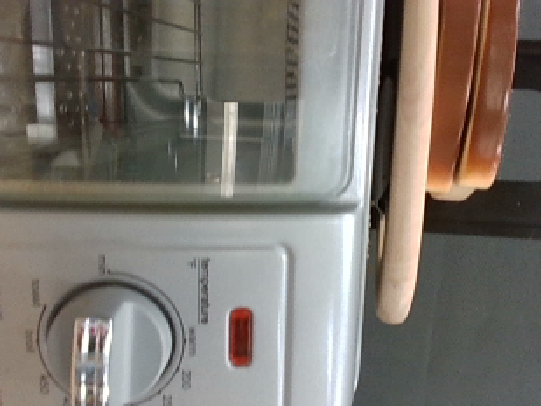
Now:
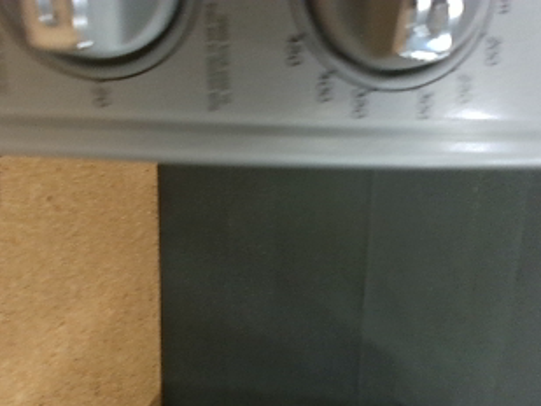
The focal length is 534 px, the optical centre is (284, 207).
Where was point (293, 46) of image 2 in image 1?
[44, 381]
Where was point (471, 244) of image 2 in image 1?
[390, 334]
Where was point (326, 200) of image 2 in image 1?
hidden
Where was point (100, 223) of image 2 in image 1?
hidden
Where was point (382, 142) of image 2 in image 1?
out of view
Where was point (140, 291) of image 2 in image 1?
hidden
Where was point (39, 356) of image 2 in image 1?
out of view
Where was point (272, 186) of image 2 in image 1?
hidden
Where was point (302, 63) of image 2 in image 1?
[51, 391]
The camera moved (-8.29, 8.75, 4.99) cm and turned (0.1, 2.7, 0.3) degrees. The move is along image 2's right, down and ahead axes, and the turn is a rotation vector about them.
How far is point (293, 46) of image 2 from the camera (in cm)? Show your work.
Match in image 1: (44, 381)
Lens distortion: small
With the camera's turn undone = (44, 381) rotated by (-0.1, -2.7, -0.3) degrees = (14, 387)
Shift in y = 387 - 46 = 341 px
Pixels from centre = 387 - 207 = 180 px
Depth = (focal length * move down - pixels from centre * move ahead) / shift = (534 * 8.75 - 180 * 4.99) / 341 = (4672.5 - 898.2) / 341 = 3774.3 / 341 = 11.1 cm
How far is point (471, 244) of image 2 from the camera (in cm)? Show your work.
Match in image 1: (390, 334)
Lens distortion: small
With the camera's turn undone = (390, 334) rotated by (-0.1, -2.7, -0.3) degrees = (365, 333)
Shift in x = 365 - 471 = -106 px
Pixels from centre = 365 - 284 = 81 px
Depth = (focal length * move right - pixels from centre * move ahead) / shift = (534 * (-8.29) - 81 * 4.99) / (-106) = (-4426.86 - 404.19) / (-106) = -4831.05 / (-106) = 45.6 cm
